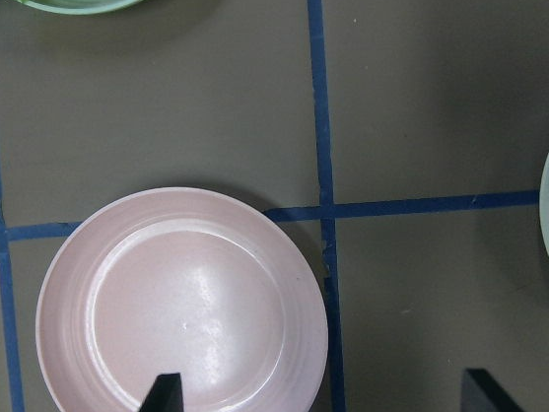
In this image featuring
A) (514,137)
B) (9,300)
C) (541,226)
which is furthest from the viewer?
(9,300)

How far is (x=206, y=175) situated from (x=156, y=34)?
10.6 cm

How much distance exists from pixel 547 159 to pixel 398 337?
0.153m

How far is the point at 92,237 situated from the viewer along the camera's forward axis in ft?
1.048

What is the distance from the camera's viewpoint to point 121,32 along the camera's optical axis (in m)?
0.332

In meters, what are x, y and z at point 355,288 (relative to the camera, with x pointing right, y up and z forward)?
(0.058, -0.059, 0.324)

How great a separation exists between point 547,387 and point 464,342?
0.217 feet

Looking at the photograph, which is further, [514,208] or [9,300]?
[9,300]

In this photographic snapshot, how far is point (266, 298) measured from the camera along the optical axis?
1.072 feet

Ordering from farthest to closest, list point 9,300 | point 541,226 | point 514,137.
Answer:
point 9,300 > point 514,137 > point 541,226

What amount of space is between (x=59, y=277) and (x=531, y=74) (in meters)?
0.354

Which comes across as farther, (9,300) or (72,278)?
(9,300)

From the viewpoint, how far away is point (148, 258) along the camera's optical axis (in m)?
0.331

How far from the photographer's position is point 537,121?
30.9 centimetres

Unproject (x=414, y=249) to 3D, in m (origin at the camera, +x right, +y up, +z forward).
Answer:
(0.098, -0.031, 0.319)

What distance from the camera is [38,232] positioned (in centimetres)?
34.4

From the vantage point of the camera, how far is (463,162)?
31.4cm

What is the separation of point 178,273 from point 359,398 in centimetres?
15.9

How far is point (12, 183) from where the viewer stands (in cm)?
34.4

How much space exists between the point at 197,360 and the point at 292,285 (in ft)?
0.292

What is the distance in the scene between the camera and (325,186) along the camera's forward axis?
1.061 feet

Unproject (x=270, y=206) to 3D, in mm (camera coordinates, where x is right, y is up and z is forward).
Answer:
(-3, 0, 328)
